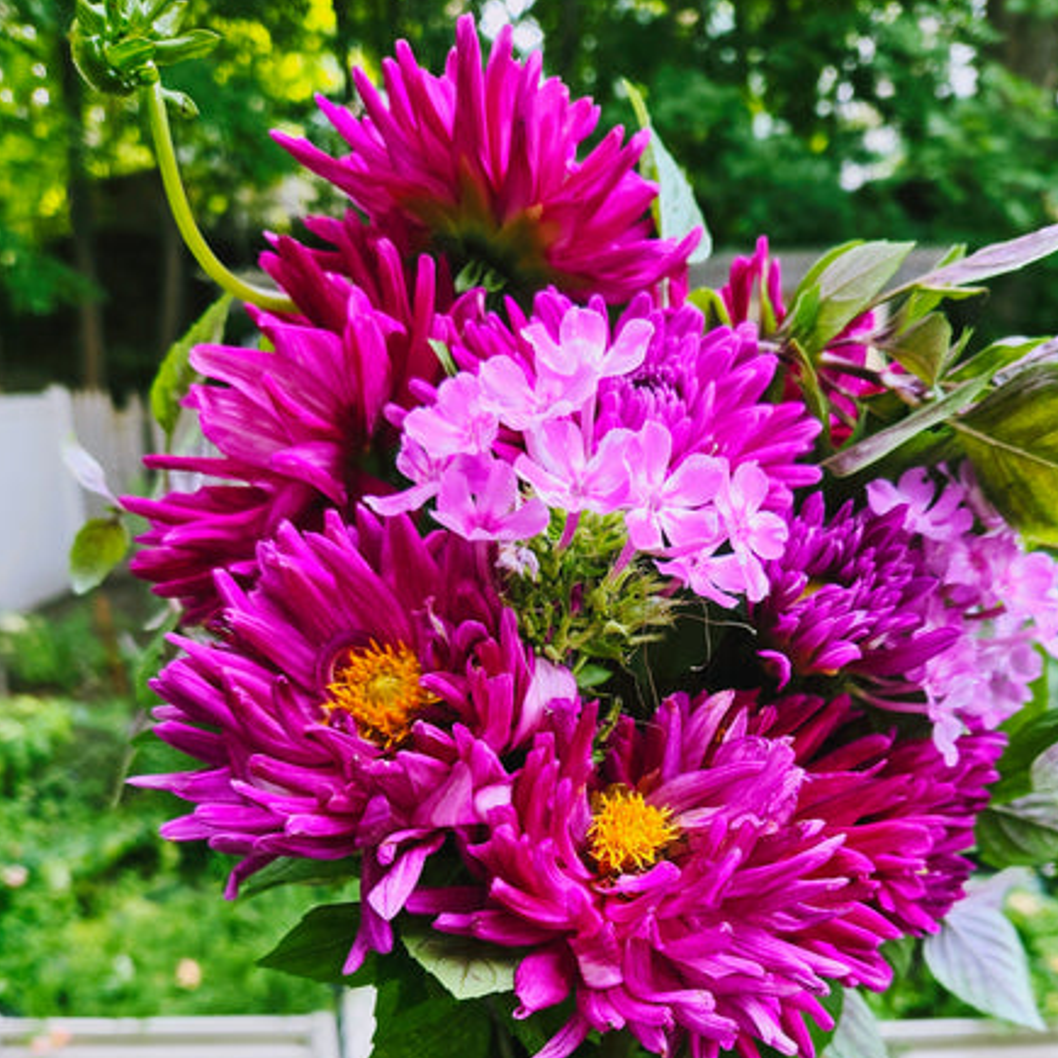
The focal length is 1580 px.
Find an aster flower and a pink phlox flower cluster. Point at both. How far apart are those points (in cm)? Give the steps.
Aster flower: at (704, 871), depth ≈ 39.6 cm
Pink phlox flower cluster: at (614, 439), depth ≈ 39.2 cm
Offset across the image ≈ 11.0 cm
Depth offset = 39.6 - 39.2 = 0.4 cm
Total distance = sqrt(offset across the image^2 + depth offset^2) = sqrt(11.0^2 + 0.4^2) = 11.0 cm
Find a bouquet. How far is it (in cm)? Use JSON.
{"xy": [631, 611], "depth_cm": 40.7}
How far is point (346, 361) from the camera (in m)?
0.416
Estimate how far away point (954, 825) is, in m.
0.445
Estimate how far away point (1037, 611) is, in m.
0.431
